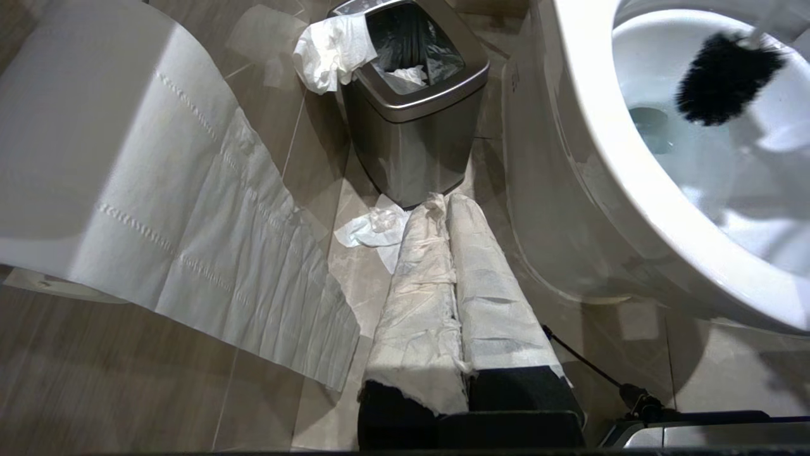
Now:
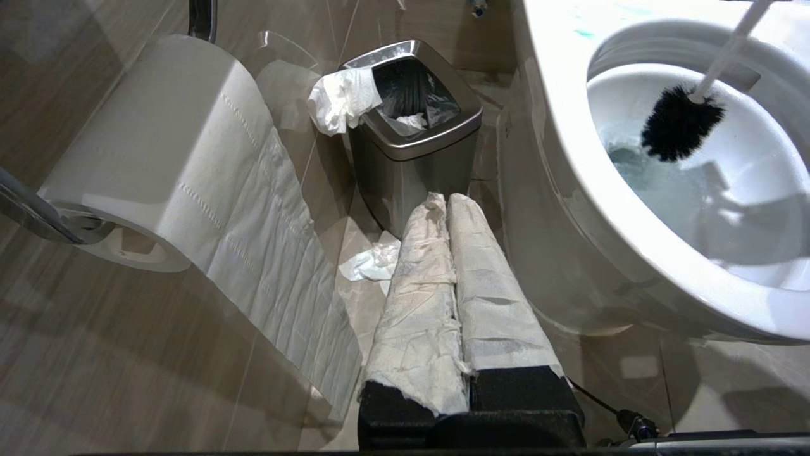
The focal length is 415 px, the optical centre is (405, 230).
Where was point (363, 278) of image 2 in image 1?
[360, 244]
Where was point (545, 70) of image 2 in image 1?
[565, 20]
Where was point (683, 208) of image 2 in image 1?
[706, 176]
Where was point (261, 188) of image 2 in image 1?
[226, 186]
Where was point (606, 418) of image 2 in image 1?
[608, 389]
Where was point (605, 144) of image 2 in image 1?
[627, 102]
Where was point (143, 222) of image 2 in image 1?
[49, 269]
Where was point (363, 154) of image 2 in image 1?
[357, 111]
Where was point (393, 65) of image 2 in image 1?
[389, 10]
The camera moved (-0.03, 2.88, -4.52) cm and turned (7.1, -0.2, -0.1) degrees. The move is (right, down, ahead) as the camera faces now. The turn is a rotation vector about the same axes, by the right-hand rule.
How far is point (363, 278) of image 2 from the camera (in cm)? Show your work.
In image 1: (360, 244)
Lens distortion: small
Without the rotation = (360, 244) rotated by (-7.1, 0.2, 0.1) degrees = (361, 296)
Shift in y = 296 - 278 = 18 px
Pixels from centre = 296 - 230 = 66 px
Depth = (focal length × move down - pixels from centre × move ahead) / shift = (415 × 2.88 - 66 × (-4.52)) / 18 = (1195.2 - (-298.32)) / 18 = 1493.52 / 18 = 83.0 cm
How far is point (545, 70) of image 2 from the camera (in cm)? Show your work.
In image 1: (565, 20)
Lens distortion: small
Without the rotation = (565, 20) rotated by (-7.1, 0.2, 0.1) degrees = (559, 81)
Shift in x = 559 - 545 = 14 px
Pixels from centre = 559 - 405 = 154 px
Depth = (focal length × move right - pixels from centre × move ahead) / shift = (415 × (-0.03) - 154 × (-4.52)) / 14 = (-12.45 - (-696.08)) / 14 = 683.63 / 14 = 48.8 cm
